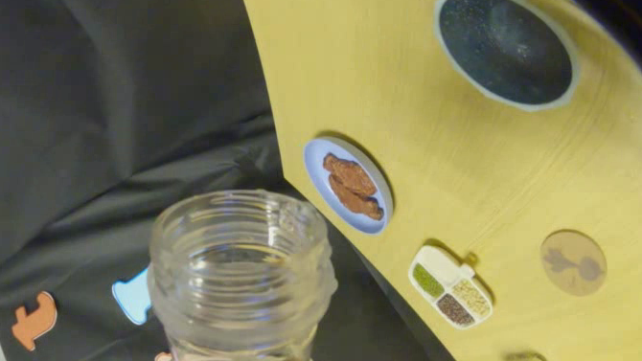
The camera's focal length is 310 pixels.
What depth would a depth sensor at the camera report for the surface at (105, 238)?
=> 0.876 metres
In this photo, does the surface at (332, 112) lie less than 0.3 metres from the point the shot was taken from?
=> no
How far back from the lens is the surface at (417, 168)?
=> 0.391 metres
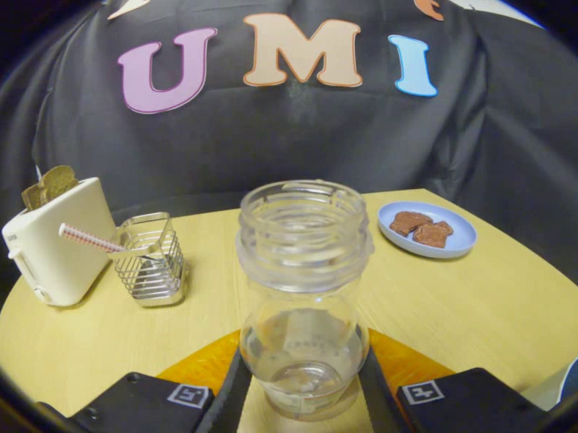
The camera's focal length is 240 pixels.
What depth would a depth sensor at the camera report for the surface at (320, 382)?
=> 0.084 metres
In this photo, does the surface at (249, 405) lie less than 0.06 metres from the point the shot was taken from?
=> no
How far back from the lens is the surface at (235, 90)?
=> 0.514 metres
